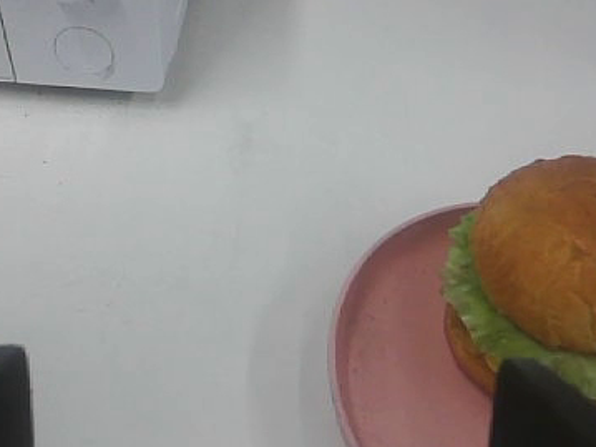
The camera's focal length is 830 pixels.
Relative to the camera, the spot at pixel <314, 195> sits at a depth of 18.8 inches.
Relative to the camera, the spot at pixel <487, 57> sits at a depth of 22.5 inches.
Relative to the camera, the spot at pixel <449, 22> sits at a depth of 23.5 inches.
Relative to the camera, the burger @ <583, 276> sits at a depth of 13.3 inches.
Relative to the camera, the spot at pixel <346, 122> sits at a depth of 20.5 inches.
